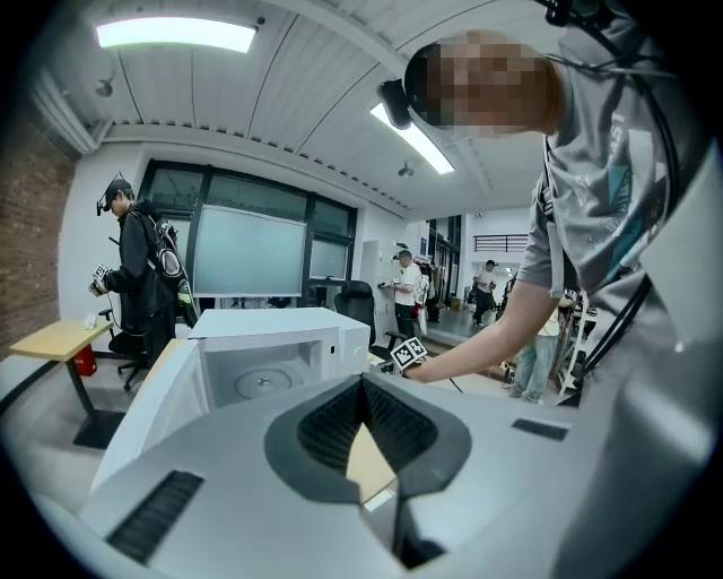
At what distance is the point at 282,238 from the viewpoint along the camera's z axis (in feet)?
8.255

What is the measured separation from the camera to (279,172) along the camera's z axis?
199.6cm

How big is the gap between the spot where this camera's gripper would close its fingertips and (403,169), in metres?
2.266

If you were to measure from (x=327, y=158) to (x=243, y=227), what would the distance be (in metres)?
1.582

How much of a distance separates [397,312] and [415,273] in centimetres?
64.2

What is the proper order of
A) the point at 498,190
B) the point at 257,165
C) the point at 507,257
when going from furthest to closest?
the point at 507,257 > the point at 498,190 > the point at 257,165

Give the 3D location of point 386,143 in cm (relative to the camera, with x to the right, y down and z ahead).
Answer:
(29.3, -185.9, 172.3)

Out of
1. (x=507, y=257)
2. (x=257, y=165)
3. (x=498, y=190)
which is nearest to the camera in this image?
(x=257, y=165)

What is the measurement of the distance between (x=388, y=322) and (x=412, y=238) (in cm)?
225.7

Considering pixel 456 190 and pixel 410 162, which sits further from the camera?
pixel 456 190

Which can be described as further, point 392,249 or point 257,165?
point 392,249

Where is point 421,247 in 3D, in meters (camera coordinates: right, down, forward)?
(1.568, -1.211, 4.368)

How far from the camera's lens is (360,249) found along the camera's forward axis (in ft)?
10.277

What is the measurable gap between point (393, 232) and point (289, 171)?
7.716 feet

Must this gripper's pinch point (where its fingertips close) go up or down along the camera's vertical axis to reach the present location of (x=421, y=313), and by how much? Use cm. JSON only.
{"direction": "down", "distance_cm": 26.3}

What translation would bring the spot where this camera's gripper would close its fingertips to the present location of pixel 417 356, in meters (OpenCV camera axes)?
(0.151, 0.137, 0.364)

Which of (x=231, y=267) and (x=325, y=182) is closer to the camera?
(x=231, y=267)

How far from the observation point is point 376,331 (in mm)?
3047

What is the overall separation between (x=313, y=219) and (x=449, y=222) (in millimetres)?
4325

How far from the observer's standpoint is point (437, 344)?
9.769 feet

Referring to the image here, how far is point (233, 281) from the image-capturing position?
2.114 metres

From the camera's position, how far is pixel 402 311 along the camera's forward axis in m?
2.440

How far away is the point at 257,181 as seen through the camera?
2.087 meters

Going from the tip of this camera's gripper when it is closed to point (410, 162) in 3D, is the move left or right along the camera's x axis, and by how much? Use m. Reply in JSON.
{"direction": "right", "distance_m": 0.664}

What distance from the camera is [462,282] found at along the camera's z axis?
17.430ft

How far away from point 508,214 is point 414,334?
504.1 centimetres

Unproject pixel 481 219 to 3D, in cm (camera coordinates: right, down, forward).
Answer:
(392.4, -240.2, 477.0)
